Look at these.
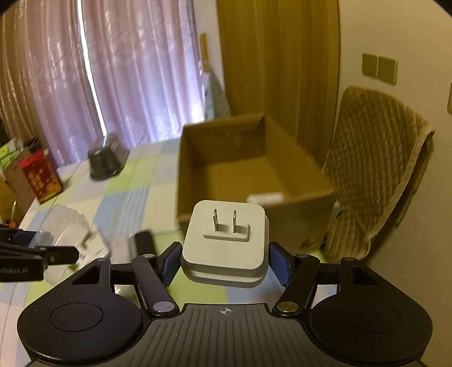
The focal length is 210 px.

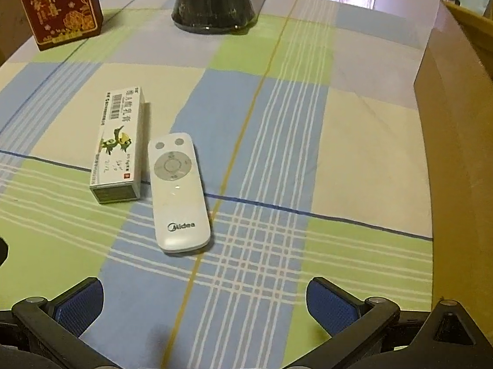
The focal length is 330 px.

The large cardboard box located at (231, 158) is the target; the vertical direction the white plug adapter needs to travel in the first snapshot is up.
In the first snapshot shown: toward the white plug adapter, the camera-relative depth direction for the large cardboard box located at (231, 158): closer
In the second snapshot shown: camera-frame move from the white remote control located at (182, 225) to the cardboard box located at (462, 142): 216 mm to the right, 64 mm up and 51 mm back
